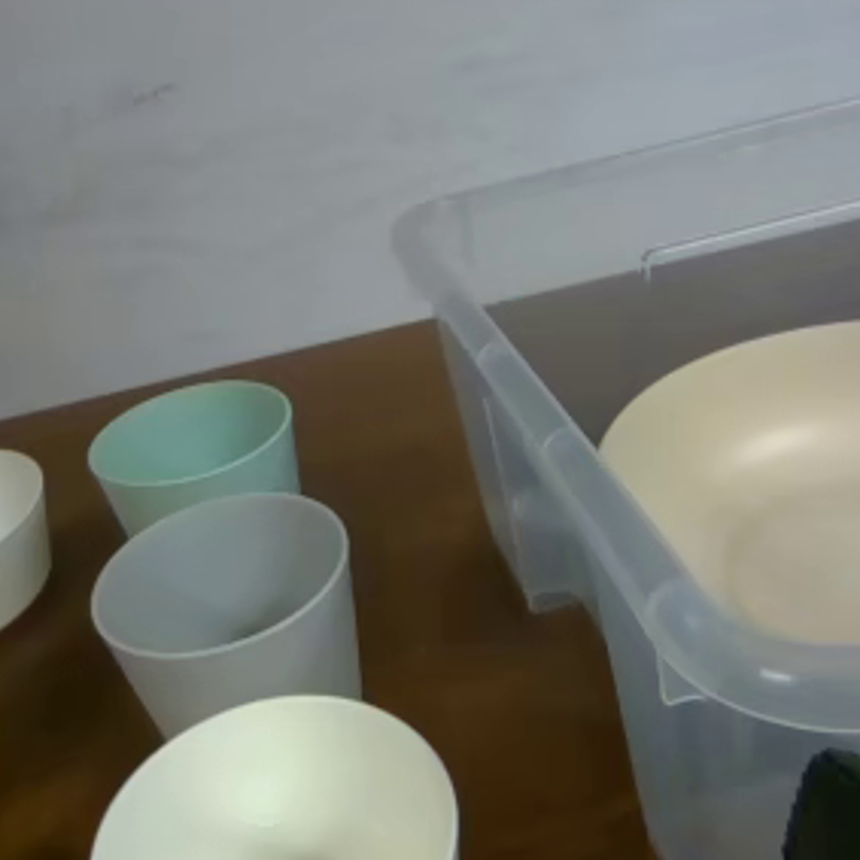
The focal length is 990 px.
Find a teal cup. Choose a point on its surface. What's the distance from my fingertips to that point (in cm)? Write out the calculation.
Where the fingertips would meet: at (321, 810), depth ≈ 9.5 cm
Teal cup: at (196, 445), depth ≈ 39.9 cm
Ahead = object depth − fingertip depth = 39.9 − 9.5 = 30.4 cm
Right of the fingertips ≈ -5.4 cm
Down from the fingertips ≈ -4.0 cm
Total distance = √(ahead² + right² + down²) = √(30.4² + (-5.4)² + (-4.0)²) = 31.1 cm
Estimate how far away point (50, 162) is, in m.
0.564
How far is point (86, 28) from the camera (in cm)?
53.3
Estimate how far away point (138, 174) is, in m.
0.572
